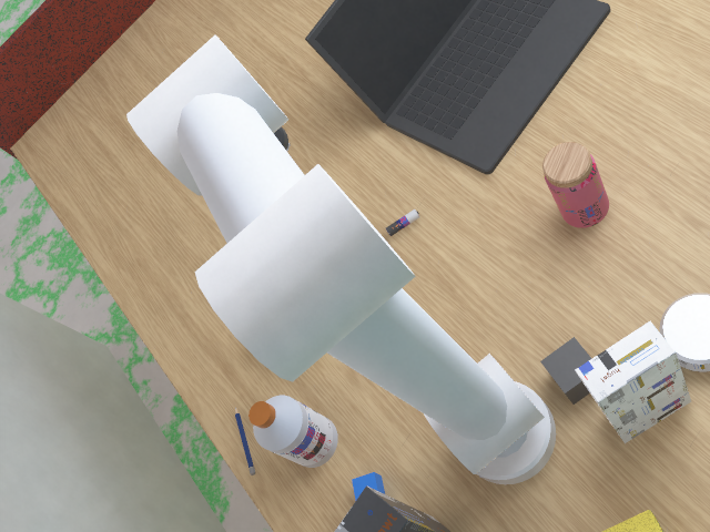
Between the battery located at (x=403, y=222) and the jar located at (x=576, y=184), which is nearer the lens? -> jar
camera distance: the bottle located at (x=293, y=430) less than the box located at (x=636, y=381)? -> Nope
How far away from the viewer does the spot at pixel (x=434, y=390) sit? Use millimetres. Leave out the unit. -> 682
Is the spot at pixel (x=518, y=95) out past 2000 mm from the camera? -> Nope
Which has the larger distance to the camera, the spot at pixel (x=100, y=408) or the spot at pixel (x=567, y=13)? -> spot at pixel (x=100, y=408)
At what distance from the camera does the spot at pixel (x=144, y=488) appear? Use millimetres. Leave out the unit. -> 1660
Which one's further back, the spot at pixel (x=242, y=402) or the spot at pixel (x=259, y=421)? -> spot at pixel (x=242, y=402)
